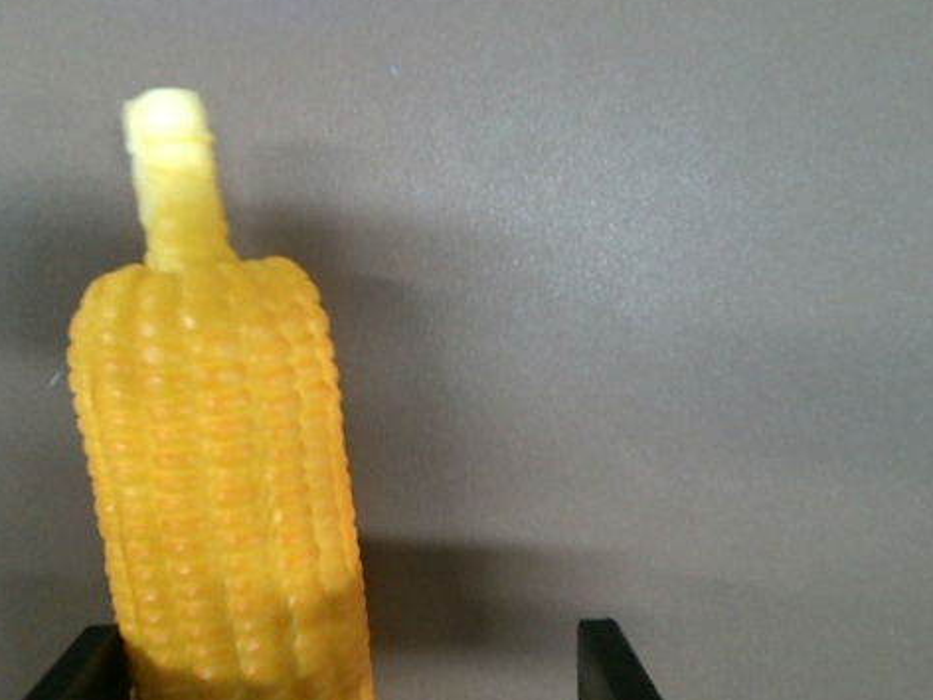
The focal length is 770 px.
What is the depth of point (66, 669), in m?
0.129
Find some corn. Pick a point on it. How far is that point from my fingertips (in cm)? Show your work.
Where the fingertips would meet: at (355, 631), depth: about 16.4 cm
Corn: at (200, 364), depth: about 12.4 cm
Forward = object depth - fingertip depth = 12.4 - 16.4 = -4.0 cm
Right of the fingertips: about -2.2 cm
Down from the fingertips: about -5.8 cm
Straight-line distance = sqrt(forward^2 + right^2 + down^2) = sqrt((-4.0)^2 + (-2.2)^2 + (-5.8)^2) = 7.4 cm
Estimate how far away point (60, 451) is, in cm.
16.8
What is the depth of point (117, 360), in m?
0.124
